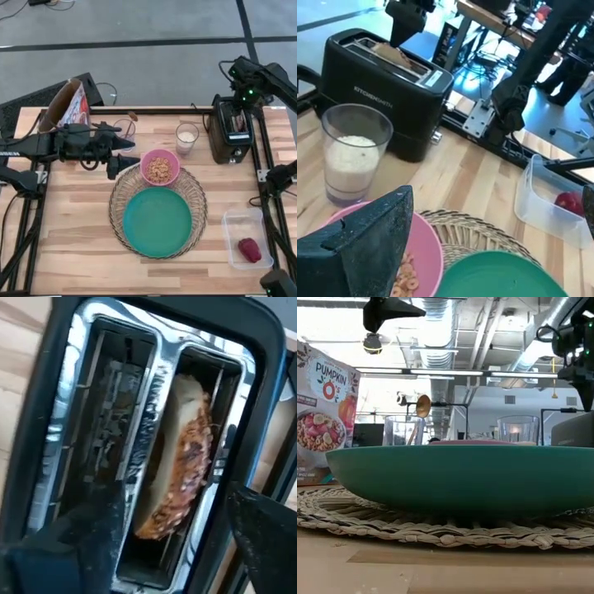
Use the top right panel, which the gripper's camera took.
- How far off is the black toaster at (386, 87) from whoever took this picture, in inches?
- 18.1 in
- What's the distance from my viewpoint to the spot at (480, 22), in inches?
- 70.0 in
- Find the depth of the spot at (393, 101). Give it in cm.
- 47.1 cm
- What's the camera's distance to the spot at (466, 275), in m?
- 0.376 m
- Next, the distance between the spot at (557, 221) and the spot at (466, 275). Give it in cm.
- 23.0 cm
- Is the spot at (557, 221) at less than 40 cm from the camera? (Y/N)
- N
